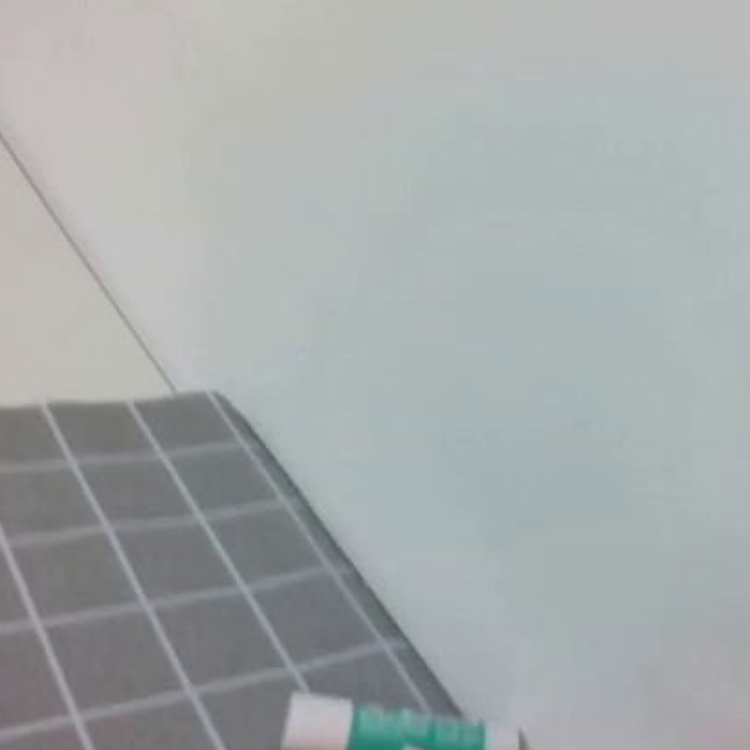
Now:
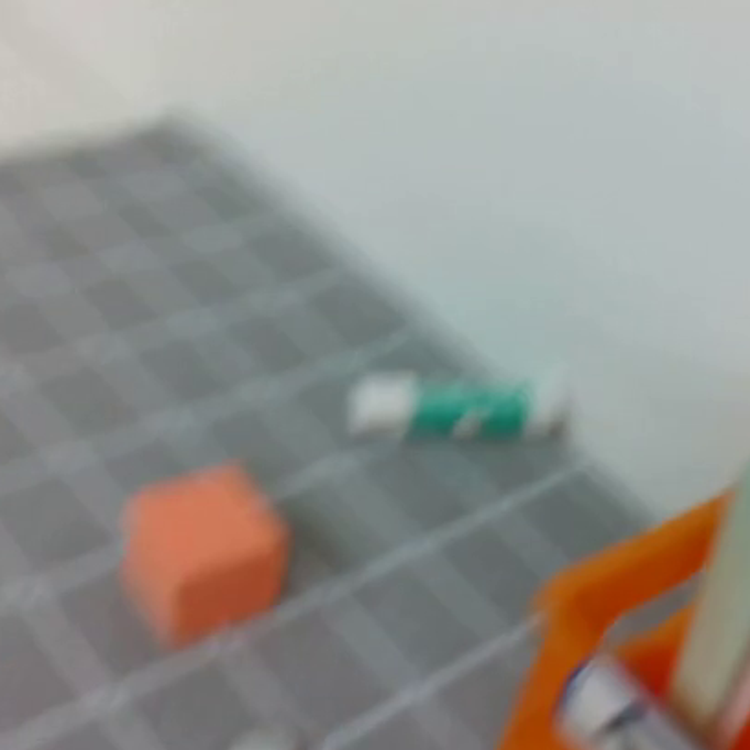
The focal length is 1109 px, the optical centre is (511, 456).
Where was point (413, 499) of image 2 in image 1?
out of view
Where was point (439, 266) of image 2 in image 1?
[413, 582]
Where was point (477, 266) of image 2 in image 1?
[449, 588]
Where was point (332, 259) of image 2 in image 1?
[314, 558]
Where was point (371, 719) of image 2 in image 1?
out of view
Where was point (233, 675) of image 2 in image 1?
out of view
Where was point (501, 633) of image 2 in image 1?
out of view
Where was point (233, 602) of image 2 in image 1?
out of view
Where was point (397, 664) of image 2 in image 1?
out of view
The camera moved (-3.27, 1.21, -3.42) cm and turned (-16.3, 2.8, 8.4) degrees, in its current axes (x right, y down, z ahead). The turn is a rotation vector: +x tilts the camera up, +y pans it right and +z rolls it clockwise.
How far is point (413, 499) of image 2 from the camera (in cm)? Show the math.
In image 1: out of view, so can't triangulate
Depth by eye ≈ 44.1 cm
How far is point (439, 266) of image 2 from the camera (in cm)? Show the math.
In image 1: (413, 582)
Lens distortion: small
With the camera's turn undone = (413, 582) rotated by (16.3, -2.8, -8.4) degrees = (353, 282)
Parallax in x = 353 - 439 = -86 px
Pixels from centre = 353 - 511 = -158 px
Depth = (focal length · move right - pixels from centre · move ahead) / parallax = (1109 · (-3.27) - (-158) · (-3.42)) / (-86) = (-3626.43 - 540.36) / (-86) = -4166.79 / (-86) = 48.5 cm
